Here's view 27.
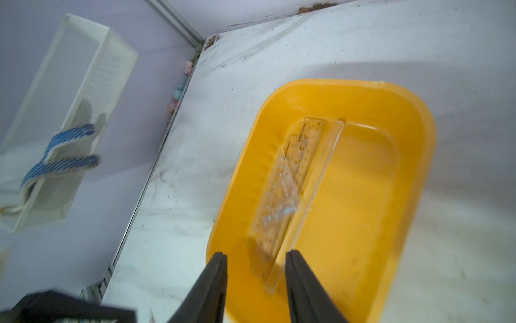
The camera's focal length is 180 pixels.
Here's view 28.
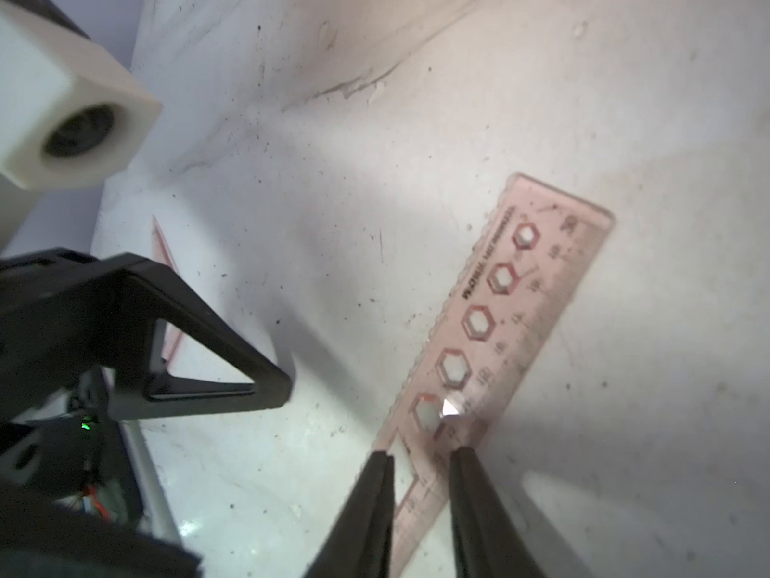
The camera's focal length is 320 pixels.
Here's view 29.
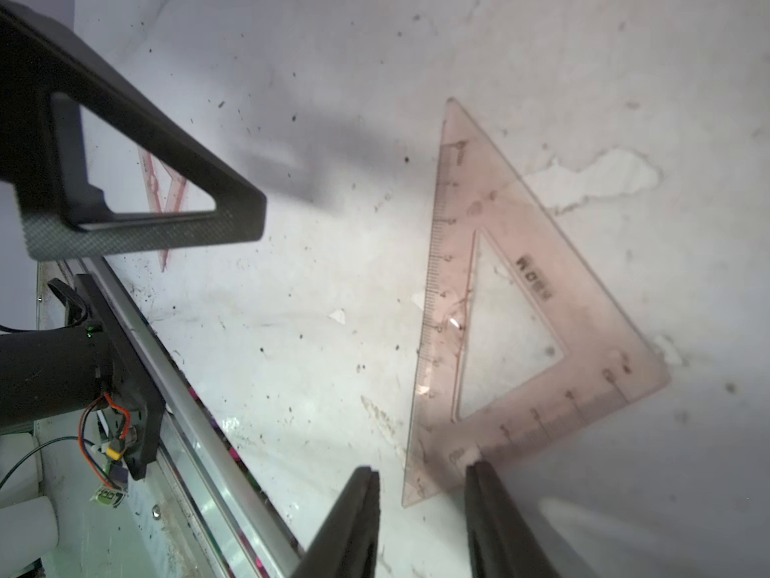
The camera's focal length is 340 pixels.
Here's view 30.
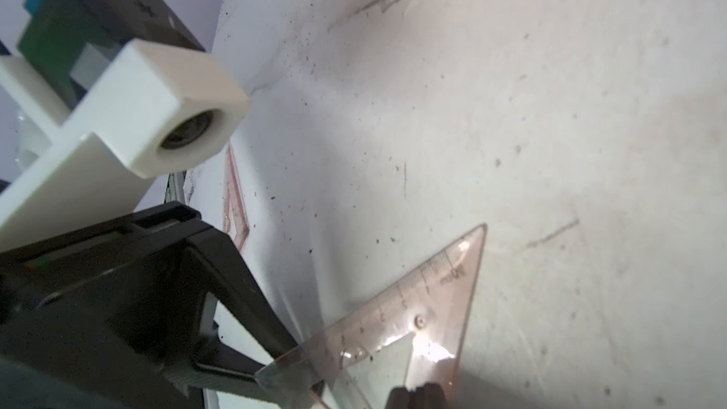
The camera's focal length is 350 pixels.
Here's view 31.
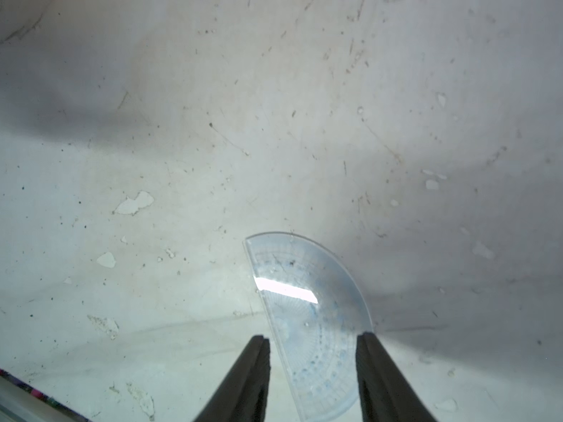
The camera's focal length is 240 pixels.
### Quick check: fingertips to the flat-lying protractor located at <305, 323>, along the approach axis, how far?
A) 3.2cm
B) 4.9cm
A

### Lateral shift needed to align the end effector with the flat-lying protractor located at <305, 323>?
left: 0.4cm

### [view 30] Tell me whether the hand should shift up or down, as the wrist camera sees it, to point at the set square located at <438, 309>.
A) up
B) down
A

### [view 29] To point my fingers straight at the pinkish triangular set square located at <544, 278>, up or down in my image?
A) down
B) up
B

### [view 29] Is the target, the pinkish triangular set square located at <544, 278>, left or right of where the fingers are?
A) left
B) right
B

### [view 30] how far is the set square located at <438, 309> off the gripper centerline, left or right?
right: 0.7cm

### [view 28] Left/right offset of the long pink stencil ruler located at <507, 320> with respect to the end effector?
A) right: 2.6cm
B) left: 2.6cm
A

